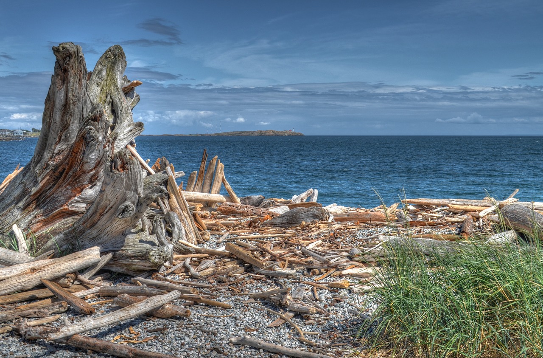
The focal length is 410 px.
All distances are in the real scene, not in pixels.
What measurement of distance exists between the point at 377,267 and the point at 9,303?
5414mm

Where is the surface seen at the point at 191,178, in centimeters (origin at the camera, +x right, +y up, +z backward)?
(-225, 1, -1149)

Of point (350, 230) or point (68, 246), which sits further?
point (350, 230)

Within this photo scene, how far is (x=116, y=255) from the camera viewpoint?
6.66 metres

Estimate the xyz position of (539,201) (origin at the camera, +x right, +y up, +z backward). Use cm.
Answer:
(1513, -124, -2314)

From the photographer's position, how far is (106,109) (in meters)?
8.95

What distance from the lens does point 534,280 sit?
164 inches

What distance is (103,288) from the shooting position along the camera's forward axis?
19.4 ft

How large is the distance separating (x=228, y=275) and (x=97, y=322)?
2234 millimetres

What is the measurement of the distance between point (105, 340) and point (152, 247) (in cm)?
201

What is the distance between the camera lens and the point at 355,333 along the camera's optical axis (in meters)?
4.65

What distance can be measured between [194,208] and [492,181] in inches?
1277

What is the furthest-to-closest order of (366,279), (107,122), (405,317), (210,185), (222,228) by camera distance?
(210,185), (222,228), (107,122), (366,279), (405,317)

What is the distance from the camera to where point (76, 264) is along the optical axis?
625 centimetres

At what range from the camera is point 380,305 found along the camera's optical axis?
439 cm

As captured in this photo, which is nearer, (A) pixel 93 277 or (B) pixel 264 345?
(B) pixel 264 345

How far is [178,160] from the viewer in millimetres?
63594

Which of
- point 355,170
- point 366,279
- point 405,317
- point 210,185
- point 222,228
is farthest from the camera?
point 355,170

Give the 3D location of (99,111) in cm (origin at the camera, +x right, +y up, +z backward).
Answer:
(-309, 120, -737)

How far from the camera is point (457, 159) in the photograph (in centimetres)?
6125

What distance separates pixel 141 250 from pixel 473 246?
188 inches

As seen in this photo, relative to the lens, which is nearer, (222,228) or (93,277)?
(93,277)

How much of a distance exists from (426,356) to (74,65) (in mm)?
7486
